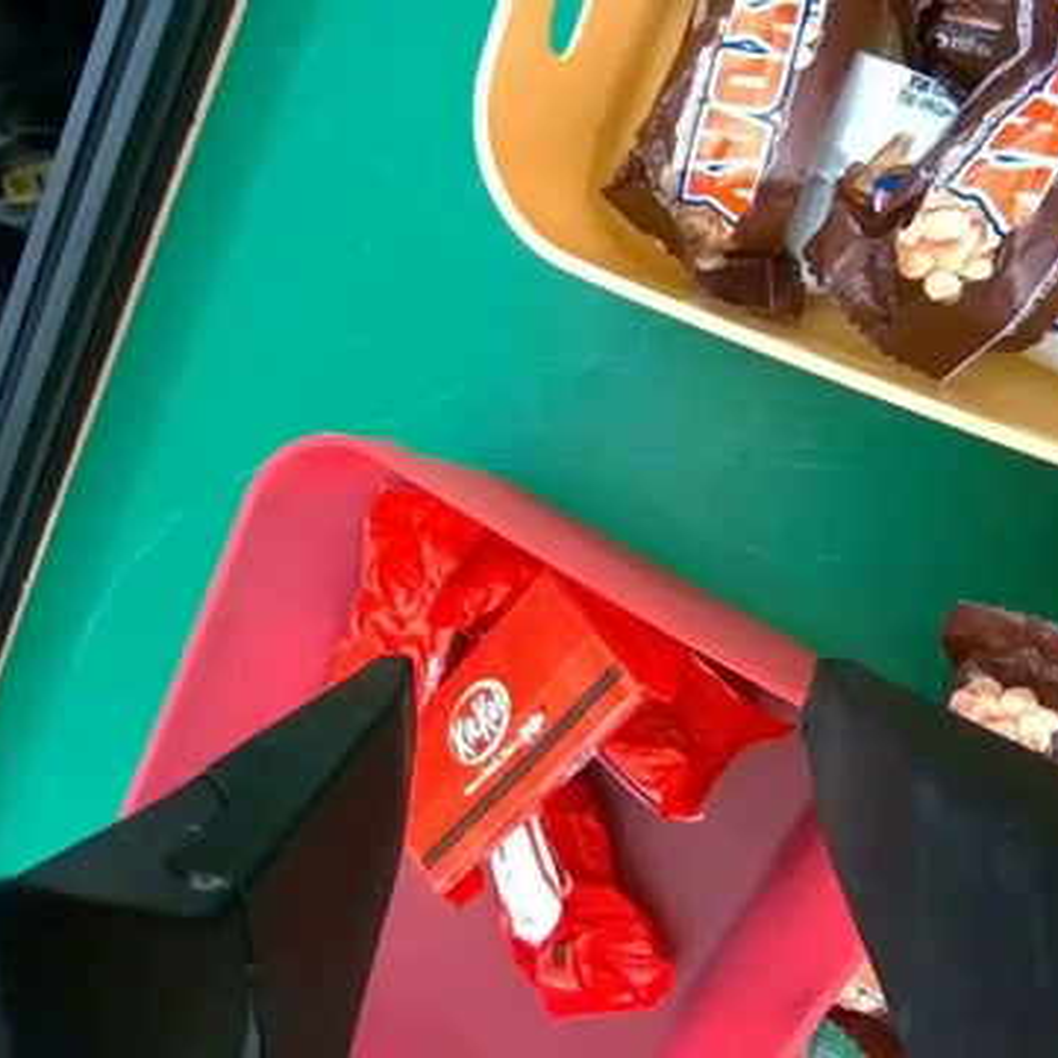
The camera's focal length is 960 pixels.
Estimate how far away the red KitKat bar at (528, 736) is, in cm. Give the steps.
Real size ≈ 3.2 cm
Opposite edges: (464, 663), (567, 780)
Size in the image = √((567 - 464)² + (780 - 663)²) = 156 px
Depth = focal length × real size / size in the image = 960 × 3.2 / 156 = 19.7 cm
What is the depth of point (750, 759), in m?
0.210
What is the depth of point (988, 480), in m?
0.191
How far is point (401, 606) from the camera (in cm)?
20.6
